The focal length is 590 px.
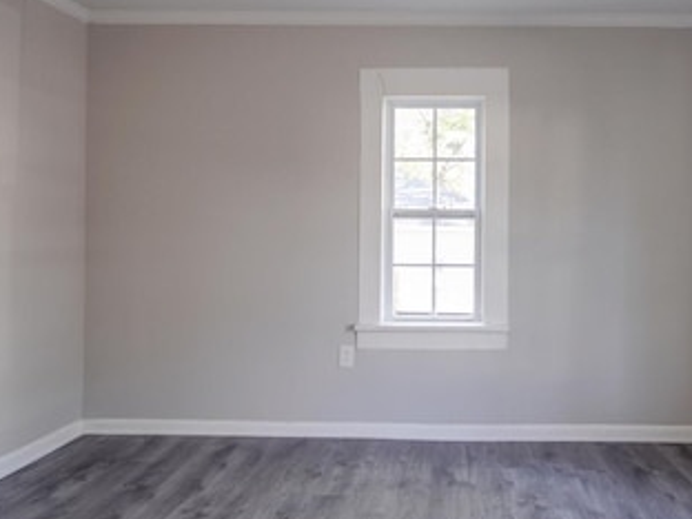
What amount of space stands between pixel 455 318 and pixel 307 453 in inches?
43.5

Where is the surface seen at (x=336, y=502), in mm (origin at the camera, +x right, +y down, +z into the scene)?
(-13, 1077, 2729)

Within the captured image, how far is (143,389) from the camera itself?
3744 mm

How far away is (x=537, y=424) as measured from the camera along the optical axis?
3.32m

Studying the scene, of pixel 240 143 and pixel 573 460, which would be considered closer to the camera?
pixel 573 460

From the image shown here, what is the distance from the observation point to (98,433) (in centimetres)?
379

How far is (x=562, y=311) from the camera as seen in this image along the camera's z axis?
327 centimetres

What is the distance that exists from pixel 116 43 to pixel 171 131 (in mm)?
614

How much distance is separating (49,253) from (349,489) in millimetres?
2066

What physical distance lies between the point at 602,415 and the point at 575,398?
18cm

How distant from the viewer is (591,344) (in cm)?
325

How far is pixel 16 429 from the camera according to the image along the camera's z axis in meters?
3.35

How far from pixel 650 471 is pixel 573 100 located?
205 centimetres

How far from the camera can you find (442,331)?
3.39 metres

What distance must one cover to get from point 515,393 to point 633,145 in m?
1.59

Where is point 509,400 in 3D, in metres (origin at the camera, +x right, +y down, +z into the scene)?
(0.97, 0.82, 3.35)

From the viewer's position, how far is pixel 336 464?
314 centimetres

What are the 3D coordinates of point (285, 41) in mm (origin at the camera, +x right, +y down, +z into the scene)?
(-319, -1276, 3484)

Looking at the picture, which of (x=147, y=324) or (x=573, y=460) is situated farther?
(x=147, y=324)

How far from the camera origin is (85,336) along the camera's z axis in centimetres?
380
